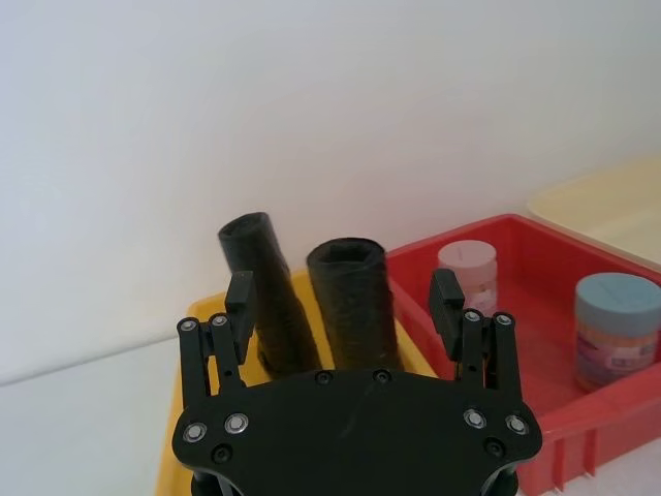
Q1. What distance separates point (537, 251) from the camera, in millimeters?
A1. roughly 454 millimeters

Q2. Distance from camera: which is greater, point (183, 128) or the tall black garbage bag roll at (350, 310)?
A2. point (183, 128)

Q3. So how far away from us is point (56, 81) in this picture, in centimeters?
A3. roughly 35.2 centimeters

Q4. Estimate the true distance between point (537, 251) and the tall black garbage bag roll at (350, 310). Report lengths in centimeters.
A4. roughly 31.4 centimeters

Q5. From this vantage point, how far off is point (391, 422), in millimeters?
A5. roughly 107 millimeters

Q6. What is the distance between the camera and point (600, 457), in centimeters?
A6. roughly 26.9 centimeters

